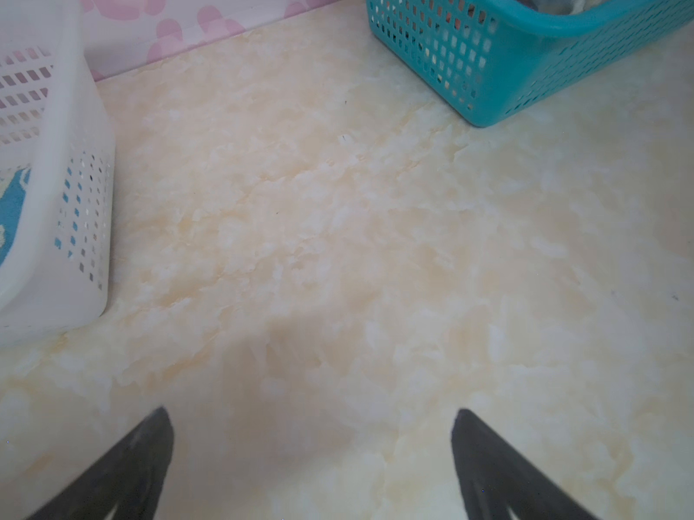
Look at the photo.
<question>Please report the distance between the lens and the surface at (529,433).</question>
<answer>Looking through the camera, the surface at (529,433) is about 19.2 cm away.</answer>
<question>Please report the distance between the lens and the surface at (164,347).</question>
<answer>Looking through the camera, the surface at (164,347) is about 19.7 cm away.</answer>
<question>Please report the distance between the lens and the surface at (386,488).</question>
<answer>Looking through the camera, the surface at (386,488) is about 17.5 cm away.</answer>
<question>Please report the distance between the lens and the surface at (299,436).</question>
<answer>Looking through the camera, the surface at (299,436) is about 18.2 cm away.</answer>
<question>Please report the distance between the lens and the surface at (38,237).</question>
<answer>Looking through the camera, the surface at (38,237) is about 11.4 cm away.</answer>
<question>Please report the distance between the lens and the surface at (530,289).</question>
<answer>Looking through the camera, the surface at (530,289) is about 23.1 cm away.</answer>
